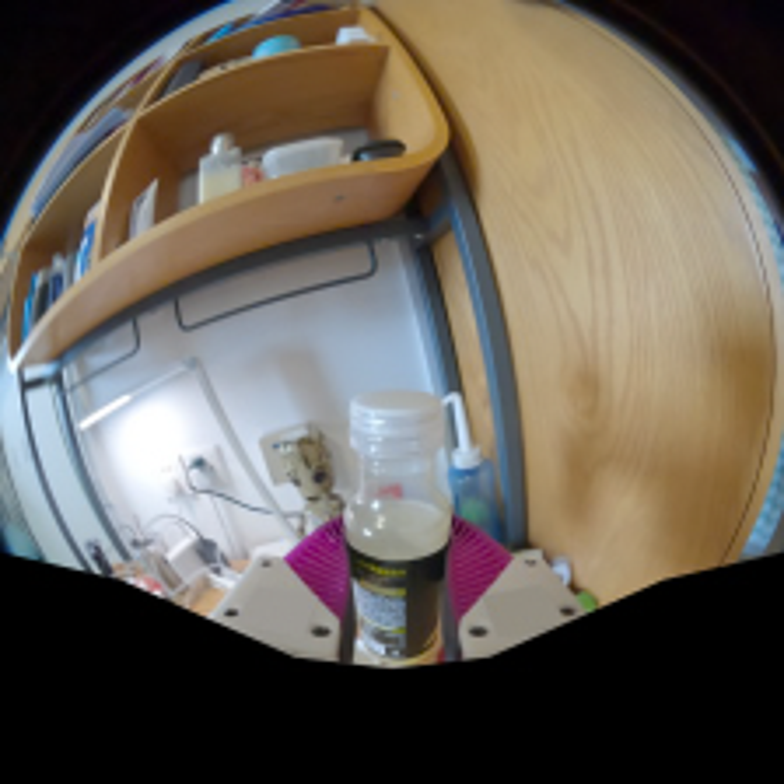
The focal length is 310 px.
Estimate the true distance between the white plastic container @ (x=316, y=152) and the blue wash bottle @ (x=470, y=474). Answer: About 42 centimetres, straight-line.
